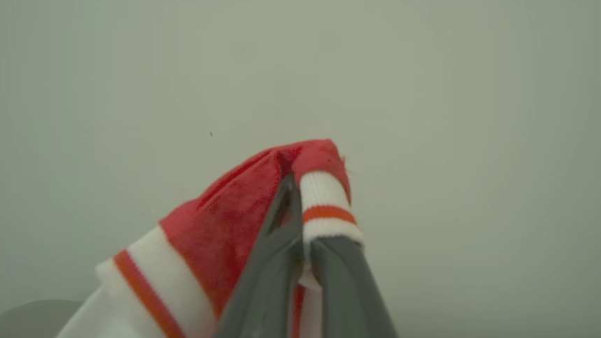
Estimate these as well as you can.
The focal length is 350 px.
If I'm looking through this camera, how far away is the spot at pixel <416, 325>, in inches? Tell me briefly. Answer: The distance between the lens and the spot at pixel <416, 325> is 21.1 inches.
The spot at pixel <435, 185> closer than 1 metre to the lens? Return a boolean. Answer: True
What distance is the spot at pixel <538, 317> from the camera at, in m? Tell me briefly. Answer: Relative to the camera, the spot at pixel <538, 317> sits at a depth of 0.478 metres.
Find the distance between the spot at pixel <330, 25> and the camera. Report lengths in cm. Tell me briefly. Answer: The spot at pixel <330, 25> is at a depth of 43.5 centimetres.
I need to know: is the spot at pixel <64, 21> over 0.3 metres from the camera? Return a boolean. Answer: True
